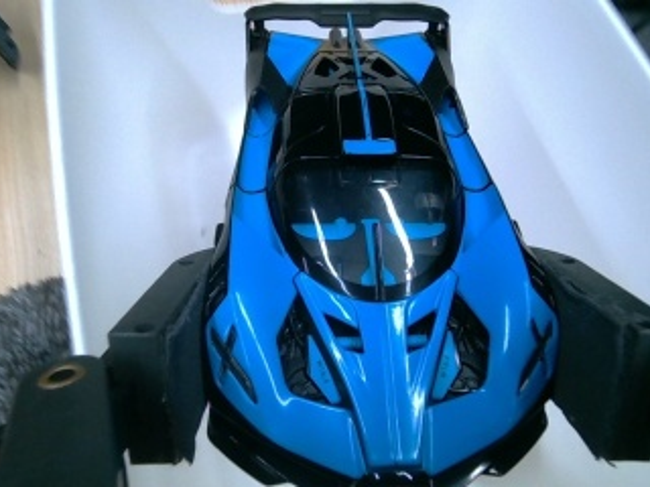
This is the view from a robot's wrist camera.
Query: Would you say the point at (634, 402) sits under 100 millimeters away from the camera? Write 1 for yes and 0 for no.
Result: 1
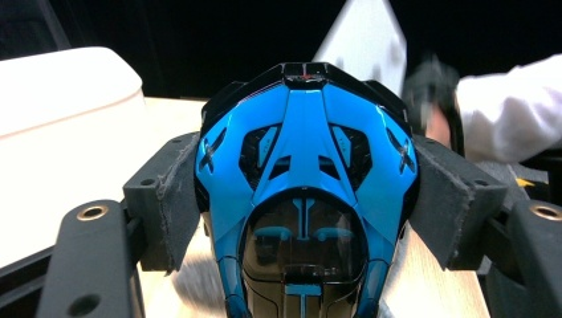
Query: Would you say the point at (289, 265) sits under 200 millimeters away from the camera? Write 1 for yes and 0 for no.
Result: 1
